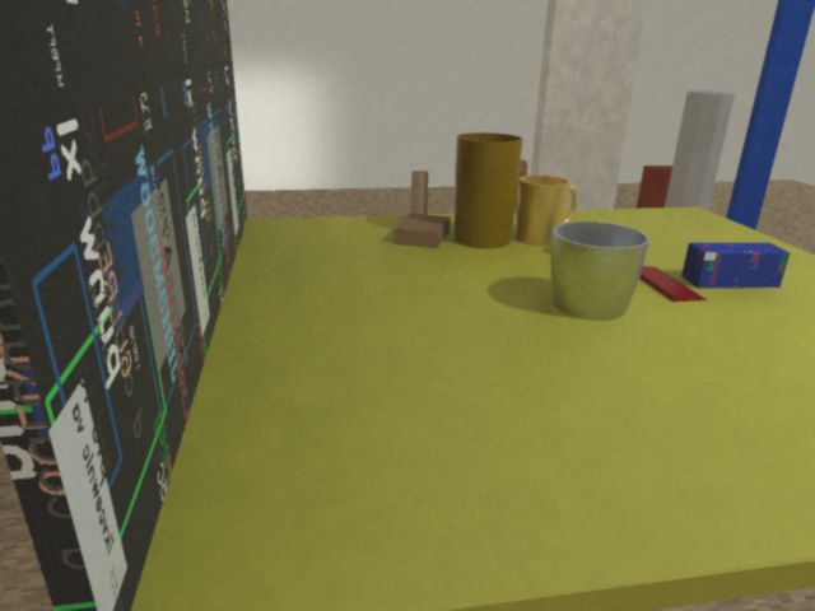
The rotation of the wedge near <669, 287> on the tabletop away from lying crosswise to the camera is 81°.
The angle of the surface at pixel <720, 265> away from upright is 0°.
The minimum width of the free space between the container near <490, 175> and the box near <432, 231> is 0.5 in.
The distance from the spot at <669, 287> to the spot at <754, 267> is 5.0 in.
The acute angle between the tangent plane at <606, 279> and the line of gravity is 5°.
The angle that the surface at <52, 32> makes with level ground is 90°.
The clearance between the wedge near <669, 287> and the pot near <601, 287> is 2.7 in.
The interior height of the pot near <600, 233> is 3.8 in.
